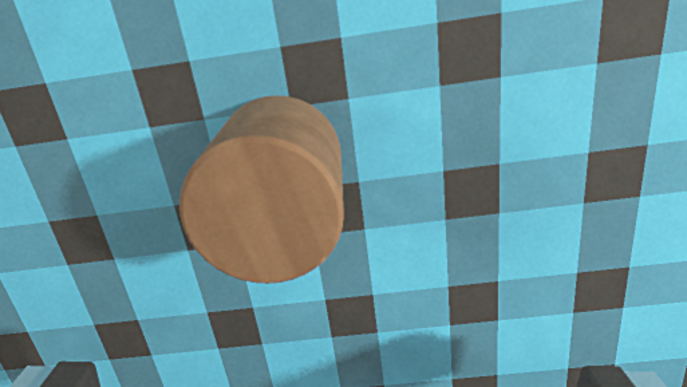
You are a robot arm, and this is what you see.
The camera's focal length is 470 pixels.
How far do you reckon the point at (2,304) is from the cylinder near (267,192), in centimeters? 9.1 centimeters
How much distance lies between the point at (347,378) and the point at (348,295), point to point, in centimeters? 2.7 centimeters
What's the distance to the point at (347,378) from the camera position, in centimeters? 12.7 centimeters
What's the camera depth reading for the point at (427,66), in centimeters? 9.4 centimeters
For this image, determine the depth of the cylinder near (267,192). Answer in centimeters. 7.2 centimeters
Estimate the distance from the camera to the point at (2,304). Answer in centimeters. 11.5 centimeters
